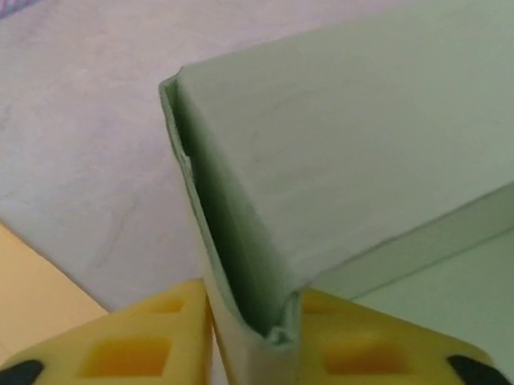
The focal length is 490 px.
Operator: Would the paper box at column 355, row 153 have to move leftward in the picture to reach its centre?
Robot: yes
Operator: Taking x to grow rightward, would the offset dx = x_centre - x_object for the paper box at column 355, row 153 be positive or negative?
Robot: negative
